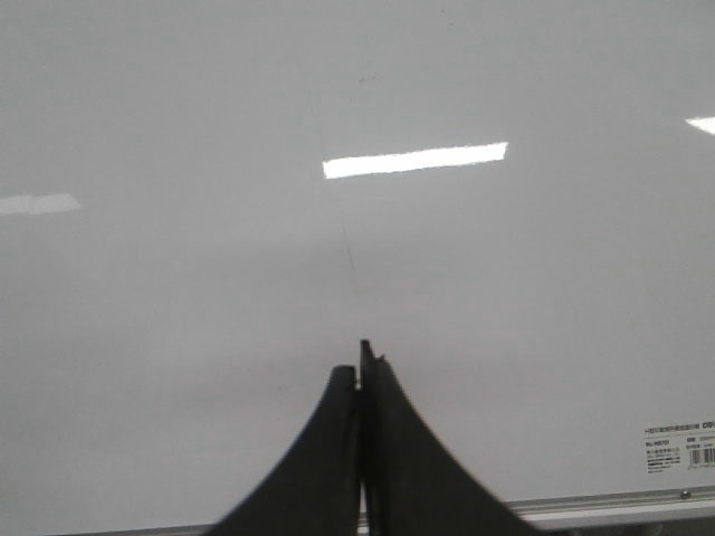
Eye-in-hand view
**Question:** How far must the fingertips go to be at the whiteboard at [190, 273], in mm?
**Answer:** 226 millimetres

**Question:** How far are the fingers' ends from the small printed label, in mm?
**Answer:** 291 millimetres

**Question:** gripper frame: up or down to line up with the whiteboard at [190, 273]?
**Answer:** down

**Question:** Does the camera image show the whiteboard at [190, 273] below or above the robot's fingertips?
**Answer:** above

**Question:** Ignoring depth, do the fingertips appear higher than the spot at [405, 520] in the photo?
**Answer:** yes

